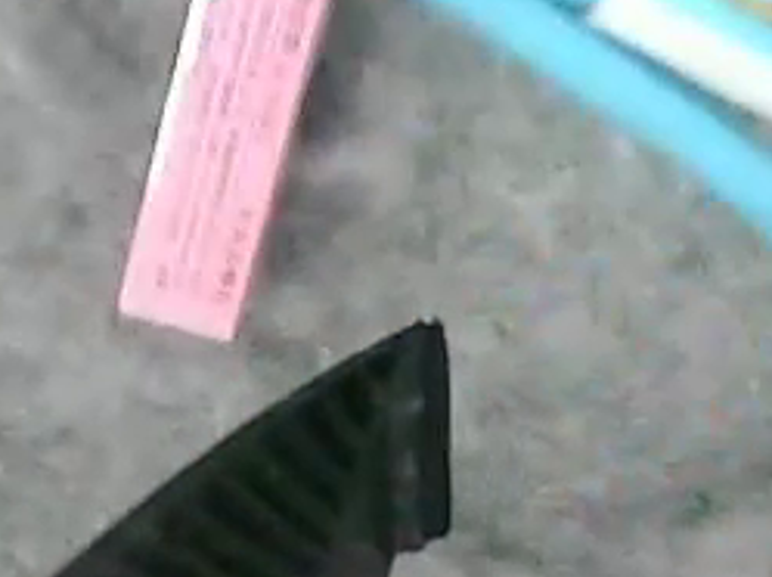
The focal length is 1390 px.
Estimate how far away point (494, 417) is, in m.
0.21
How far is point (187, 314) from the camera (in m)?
0.19
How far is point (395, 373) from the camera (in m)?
0.12
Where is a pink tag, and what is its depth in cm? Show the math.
Position in the image: (249, 41)
Edge pixels: (162, 124), (288, 157)
Size in pixels = √((288 - 162)² + (157 - 124)²) = 130 px
Actual size ≈ 1.7 cm
Depth = focal length × actual size / size in pixels = 1390 × 1.7 / 130 = 18.2 cm
